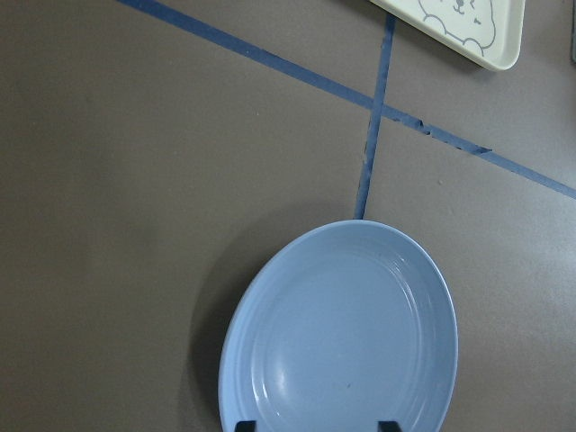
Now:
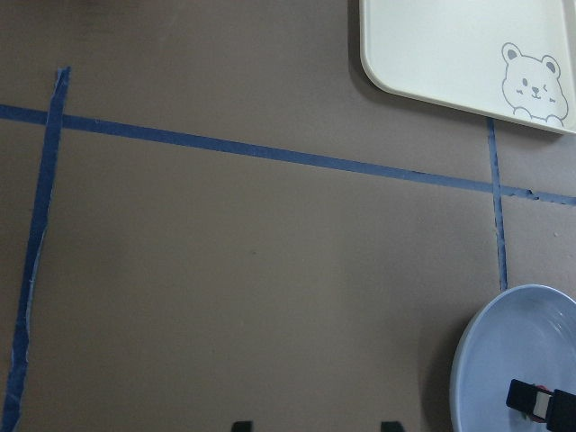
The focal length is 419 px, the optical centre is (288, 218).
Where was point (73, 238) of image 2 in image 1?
out of view
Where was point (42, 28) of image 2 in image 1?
out of view
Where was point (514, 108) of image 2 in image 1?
[426, 14]
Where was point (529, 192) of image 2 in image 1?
[420, 123]
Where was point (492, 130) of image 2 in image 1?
[391, 32]
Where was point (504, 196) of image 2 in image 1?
[385, 119]
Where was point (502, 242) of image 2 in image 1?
[368, 174]
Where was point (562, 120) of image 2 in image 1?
[483, 48]
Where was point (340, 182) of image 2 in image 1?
[144, 31]
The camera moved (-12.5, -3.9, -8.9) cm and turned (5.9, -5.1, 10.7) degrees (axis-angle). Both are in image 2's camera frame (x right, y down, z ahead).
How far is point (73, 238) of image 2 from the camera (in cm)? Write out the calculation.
Match in image 1: out of view, so can't triangulate
Estimated depth ≈ 27.5 cm
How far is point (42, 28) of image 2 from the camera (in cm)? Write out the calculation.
Match in image 1: out of view, so can't triangulate
Estimated depth ≈ 29.2 cm
